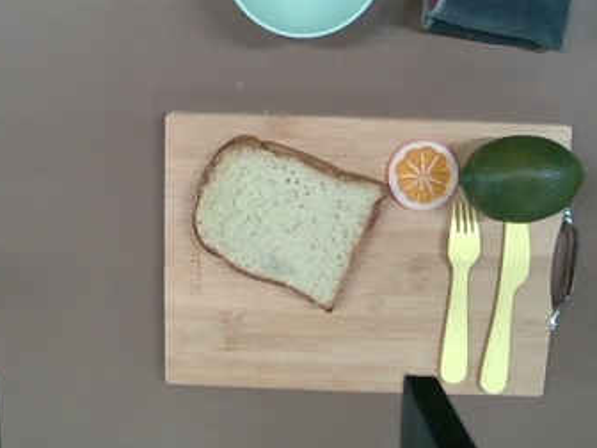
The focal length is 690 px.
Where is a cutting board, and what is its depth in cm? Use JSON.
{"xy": [237, 329], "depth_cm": 59.2}
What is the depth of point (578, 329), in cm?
59.3
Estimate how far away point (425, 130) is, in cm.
55.7
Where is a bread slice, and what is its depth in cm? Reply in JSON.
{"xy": [288, 217], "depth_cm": 55.6}
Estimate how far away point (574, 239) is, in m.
0.576
